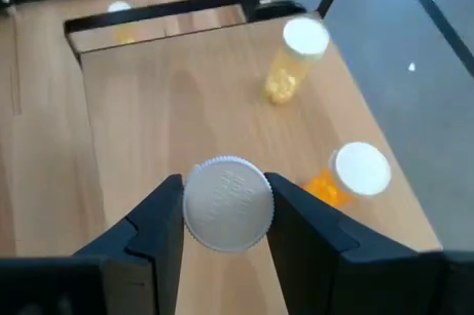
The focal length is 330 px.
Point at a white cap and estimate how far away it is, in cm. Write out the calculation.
Pixel: (227, 192)
Edge pixels: (228, 156), (228, 251)
Apparent size = 251 - 156 = 95 px
Real size: about 2.6 cm
Distance from the camera = focal length * real size / apparent size = 330 * 2.6 / 95 = 9.0 cm
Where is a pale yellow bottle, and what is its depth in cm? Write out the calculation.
Pixel: (305, 37)
Edge pixels: (275, 54), (310, 66)
Apparent size = sqrt((310 - 275)^2 + (66 - 54)^2) = 37 px
Real size: about 2.2 cm
Distance from the camera = focal length * real size / apparent size = 330 * 2.2 / 37 = 19.6 cm
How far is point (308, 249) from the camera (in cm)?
7.0
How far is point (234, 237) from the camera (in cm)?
9.0
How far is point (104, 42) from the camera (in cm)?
44.0
